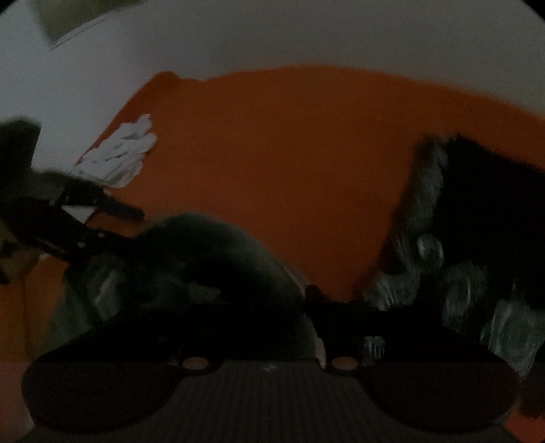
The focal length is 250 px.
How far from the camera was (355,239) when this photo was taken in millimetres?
232

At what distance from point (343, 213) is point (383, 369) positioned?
0.21 metres

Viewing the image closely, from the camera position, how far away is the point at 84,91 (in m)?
0.59

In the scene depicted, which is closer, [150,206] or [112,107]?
[150,206]

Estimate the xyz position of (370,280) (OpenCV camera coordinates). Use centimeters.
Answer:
(8.0, 4.0, 20.3)

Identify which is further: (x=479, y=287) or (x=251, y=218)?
(x=251, y=218)

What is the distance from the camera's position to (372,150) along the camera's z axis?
295 mm

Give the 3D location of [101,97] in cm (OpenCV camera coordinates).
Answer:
(-62.6, -49.0, 65.0)

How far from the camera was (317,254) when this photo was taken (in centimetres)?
23.5

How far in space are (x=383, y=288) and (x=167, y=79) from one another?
1.02 m

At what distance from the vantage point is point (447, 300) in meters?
0.16

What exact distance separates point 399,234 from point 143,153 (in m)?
0.52

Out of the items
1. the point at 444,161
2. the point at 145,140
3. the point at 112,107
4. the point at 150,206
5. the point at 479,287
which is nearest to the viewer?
the point at 479,287

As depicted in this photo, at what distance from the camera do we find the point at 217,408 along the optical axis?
4.2 centimetres

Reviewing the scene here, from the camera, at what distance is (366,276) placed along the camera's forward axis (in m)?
0.21

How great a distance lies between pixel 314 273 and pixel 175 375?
184mm

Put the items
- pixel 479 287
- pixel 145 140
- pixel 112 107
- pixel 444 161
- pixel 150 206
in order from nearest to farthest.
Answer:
pixel 479 287, pixel 444 161, pixel 150 206, pixel 145 140, pixel 112 107

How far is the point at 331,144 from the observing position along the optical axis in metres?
0.32

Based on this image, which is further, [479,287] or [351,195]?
[351,195]

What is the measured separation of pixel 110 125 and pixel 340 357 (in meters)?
0.96

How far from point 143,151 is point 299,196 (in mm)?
404

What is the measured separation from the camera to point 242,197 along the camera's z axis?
310mm

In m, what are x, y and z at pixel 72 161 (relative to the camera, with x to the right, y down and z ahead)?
(-0.706, -0.252, 0.641)
